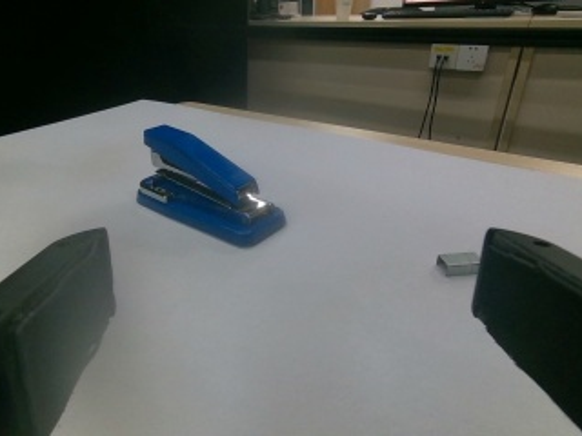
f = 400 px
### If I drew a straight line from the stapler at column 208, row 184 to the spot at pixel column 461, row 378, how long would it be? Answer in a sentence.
They're about 19.8 centimetres apart.

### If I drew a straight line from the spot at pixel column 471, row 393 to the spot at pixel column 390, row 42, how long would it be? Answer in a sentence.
They're about 146.1 centimetres apart.

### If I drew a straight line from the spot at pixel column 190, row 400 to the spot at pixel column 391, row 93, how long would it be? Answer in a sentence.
They're about 150.2 centimetres apart.

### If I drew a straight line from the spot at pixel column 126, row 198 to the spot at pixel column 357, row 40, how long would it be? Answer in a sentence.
They're about 135.9 centimetres apart.

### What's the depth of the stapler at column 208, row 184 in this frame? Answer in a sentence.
The stapler at column 208, row 184 sits about 28.9 centimetres away.

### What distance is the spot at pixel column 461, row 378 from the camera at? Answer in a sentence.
The spot at pixel column 461, row 378 sits about 18.3 centimetres away.

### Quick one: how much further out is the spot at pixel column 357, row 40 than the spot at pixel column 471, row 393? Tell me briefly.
Close to 130.1 centimetres.

